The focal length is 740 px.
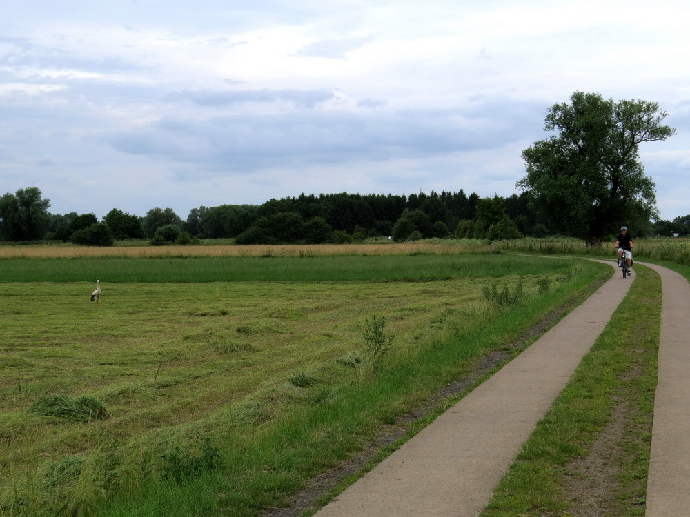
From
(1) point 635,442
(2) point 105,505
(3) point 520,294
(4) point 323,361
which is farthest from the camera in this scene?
(3) point 520,294

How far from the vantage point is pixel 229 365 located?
12.8 metres

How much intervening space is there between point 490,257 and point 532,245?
18722 mm

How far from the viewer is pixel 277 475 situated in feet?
18.6

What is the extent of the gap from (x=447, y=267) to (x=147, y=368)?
31.7 meters

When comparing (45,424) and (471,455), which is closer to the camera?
(471,455)

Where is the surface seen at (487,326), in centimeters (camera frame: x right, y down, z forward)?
(285, 136, 1473)

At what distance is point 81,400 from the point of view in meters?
9.23

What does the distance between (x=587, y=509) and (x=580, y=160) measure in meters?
64.8

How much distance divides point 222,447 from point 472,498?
2.86 m

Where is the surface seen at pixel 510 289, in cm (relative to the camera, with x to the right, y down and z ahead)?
(632, 117, 2812)

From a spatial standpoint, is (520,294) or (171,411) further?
(520,294)

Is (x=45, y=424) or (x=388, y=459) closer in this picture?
(x=388, y=459)

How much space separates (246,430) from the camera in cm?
780

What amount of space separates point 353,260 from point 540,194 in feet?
78.7

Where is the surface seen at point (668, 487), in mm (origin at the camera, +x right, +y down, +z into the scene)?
(2215, 1569, 5027)

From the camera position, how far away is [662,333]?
12.8m

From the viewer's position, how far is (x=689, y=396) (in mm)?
7965

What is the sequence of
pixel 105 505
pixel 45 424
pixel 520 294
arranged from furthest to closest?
1. pixel 520 294
2. pixel 45 424
3. pixel 105 505

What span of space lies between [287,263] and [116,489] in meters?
43.3

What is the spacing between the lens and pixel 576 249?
205 ft

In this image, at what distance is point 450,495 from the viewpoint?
4.99m

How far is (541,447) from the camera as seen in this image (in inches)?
241
